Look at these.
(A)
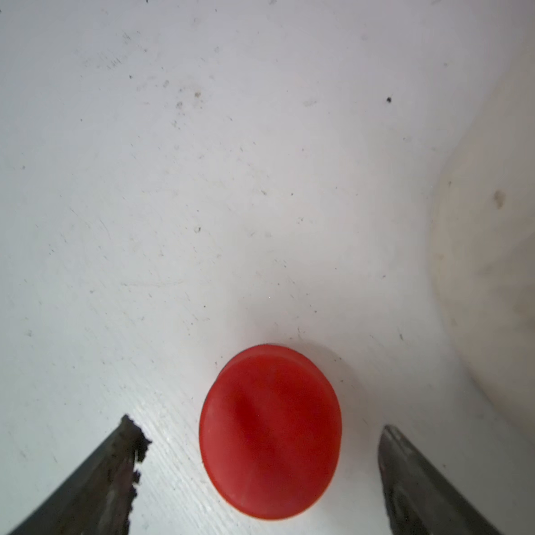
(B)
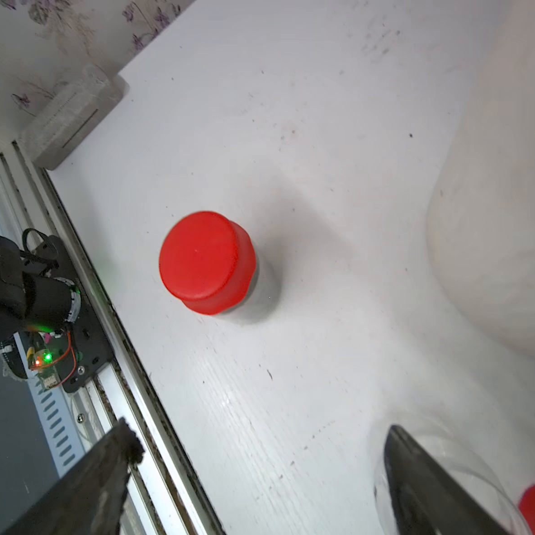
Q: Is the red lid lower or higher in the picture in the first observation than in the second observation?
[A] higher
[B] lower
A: B
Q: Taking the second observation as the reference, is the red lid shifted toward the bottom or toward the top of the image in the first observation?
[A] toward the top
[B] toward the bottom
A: B
